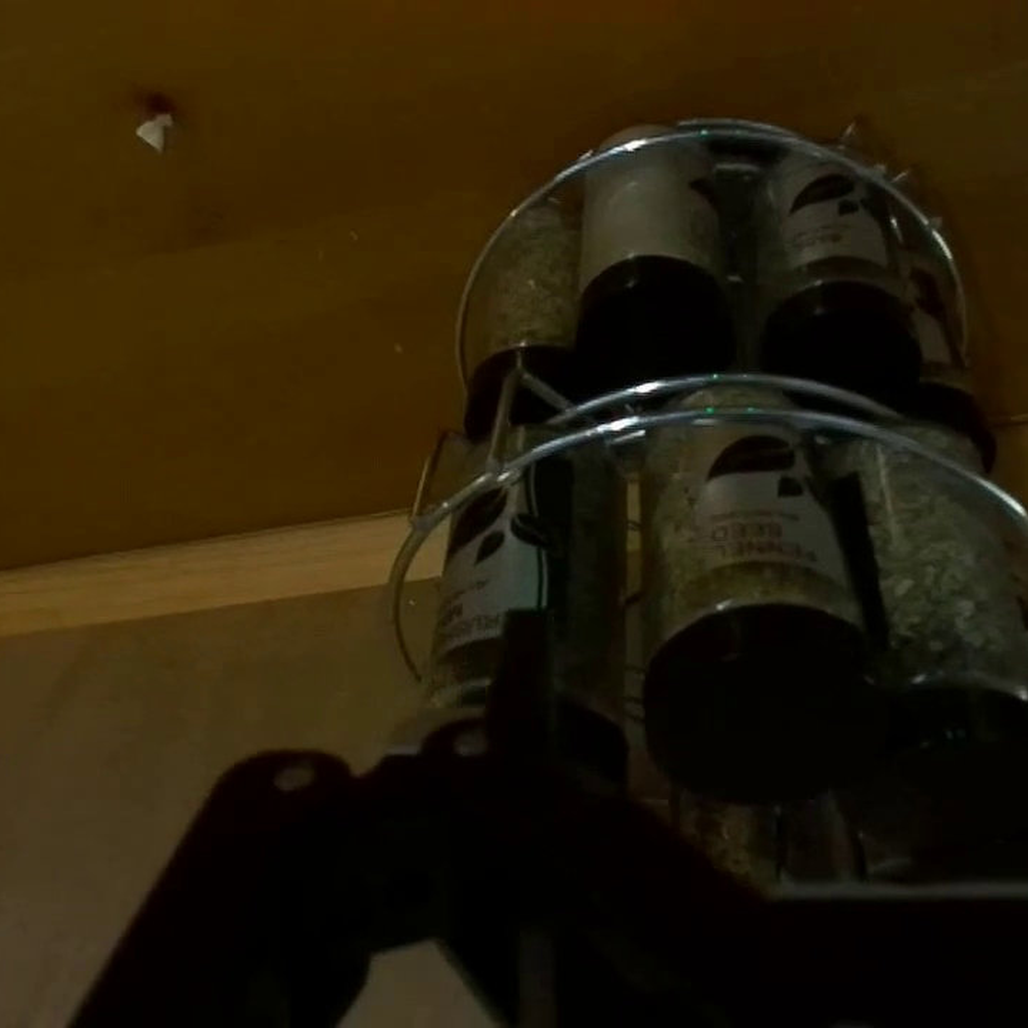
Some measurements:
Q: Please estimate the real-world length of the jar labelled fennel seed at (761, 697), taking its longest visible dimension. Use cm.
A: about 7.5 cm
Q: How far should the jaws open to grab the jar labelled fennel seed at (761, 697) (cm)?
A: about 3.8 cm
